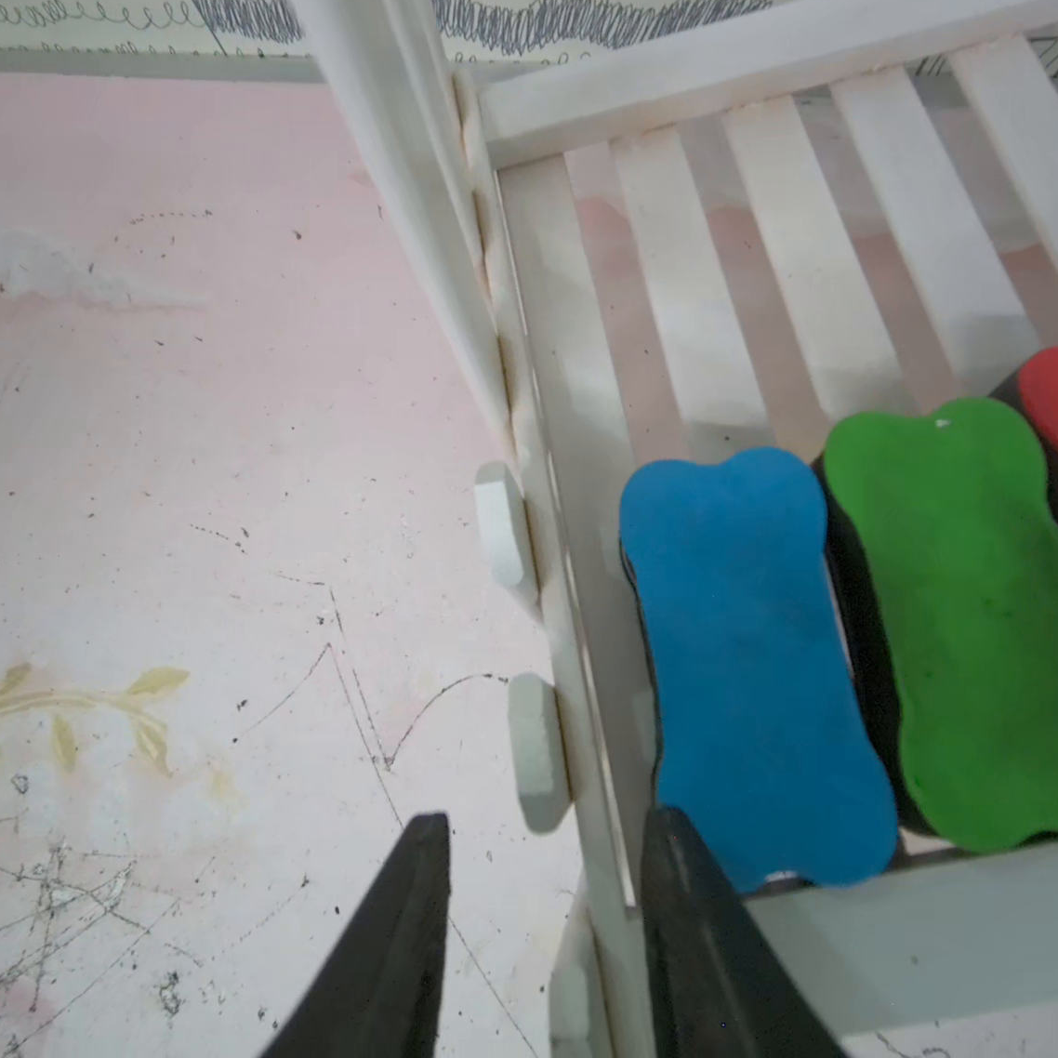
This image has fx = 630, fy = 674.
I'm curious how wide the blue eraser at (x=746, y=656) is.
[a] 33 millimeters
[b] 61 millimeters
a
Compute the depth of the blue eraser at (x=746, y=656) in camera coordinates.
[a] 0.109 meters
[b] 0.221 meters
a
